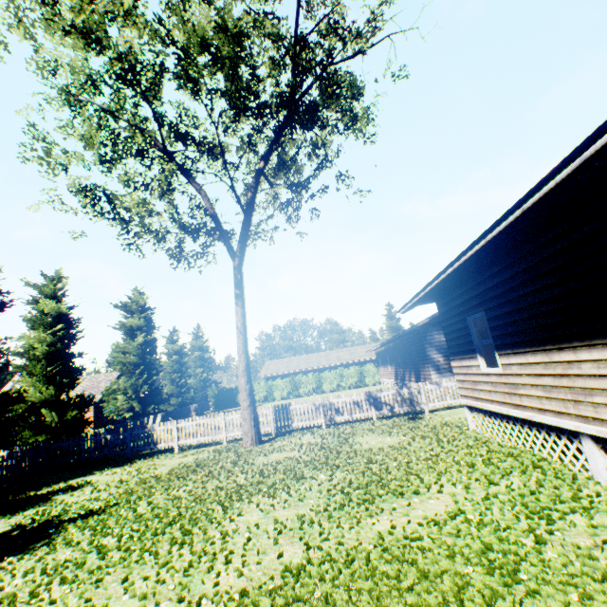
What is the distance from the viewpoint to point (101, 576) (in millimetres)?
4828

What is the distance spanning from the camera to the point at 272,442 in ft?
43.1

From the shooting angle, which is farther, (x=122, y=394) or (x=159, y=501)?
(x=122, y=394)

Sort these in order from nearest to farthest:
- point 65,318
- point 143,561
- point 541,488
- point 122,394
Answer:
1. point 143,561
2. point 541,488
3. point 65,318
4. point 122,394

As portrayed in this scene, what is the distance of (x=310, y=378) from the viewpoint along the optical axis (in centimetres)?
4000

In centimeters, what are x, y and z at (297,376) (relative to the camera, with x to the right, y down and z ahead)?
(-82, 959, 4012)

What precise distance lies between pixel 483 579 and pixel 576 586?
0.86m

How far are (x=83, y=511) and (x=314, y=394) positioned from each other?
36223 millimetres

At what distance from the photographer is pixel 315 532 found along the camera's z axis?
5094 millimetres

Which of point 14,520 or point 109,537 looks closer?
point 109,537

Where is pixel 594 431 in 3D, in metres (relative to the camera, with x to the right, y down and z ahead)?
(4.79, 2.10, 5.00)

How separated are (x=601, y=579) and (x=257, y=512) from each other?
5308mm

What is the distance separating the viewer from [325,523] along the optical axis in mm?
5363

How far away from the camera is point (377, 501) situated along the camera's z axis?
5887mm

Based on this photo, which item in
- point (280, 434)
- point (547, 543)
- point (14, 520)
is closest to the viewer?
point (547, 543)

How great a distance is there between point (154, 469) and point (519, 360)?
12.8 metres

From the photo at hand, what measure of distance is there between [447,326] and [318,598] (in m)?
8.77

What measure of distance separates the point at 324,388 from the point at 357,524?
115ft

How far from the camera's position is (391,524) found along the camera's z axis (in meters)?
4.86

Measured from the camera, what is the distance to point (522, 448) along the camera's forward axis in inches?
294

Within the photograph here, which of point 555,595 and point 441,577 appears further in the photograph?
point 441,577

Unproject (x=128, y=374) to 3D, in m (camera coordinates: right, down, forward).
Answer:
(-16.51, 6.67, 28.64)

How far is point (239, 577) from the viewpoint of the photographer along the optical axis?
13.8 feet
